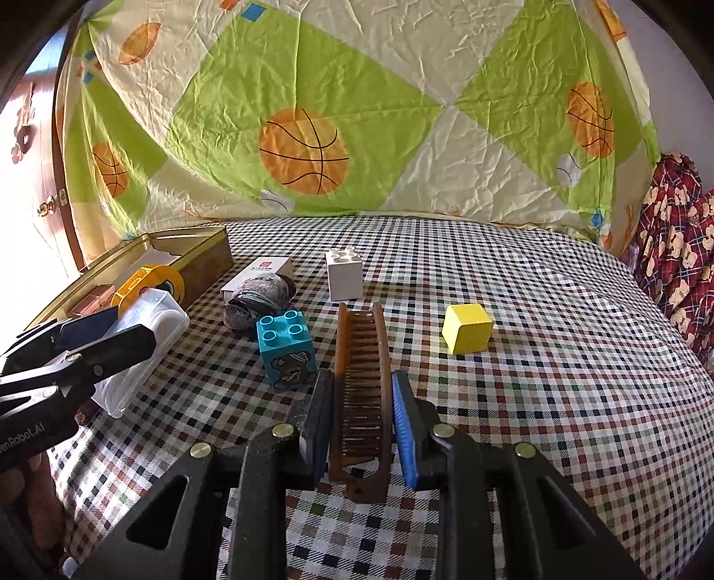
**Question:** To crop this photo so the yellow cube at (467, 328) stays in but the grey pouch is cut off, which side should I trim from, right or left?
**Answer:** left

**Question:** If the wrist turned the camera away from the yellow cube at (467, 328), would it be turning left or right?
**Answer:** left

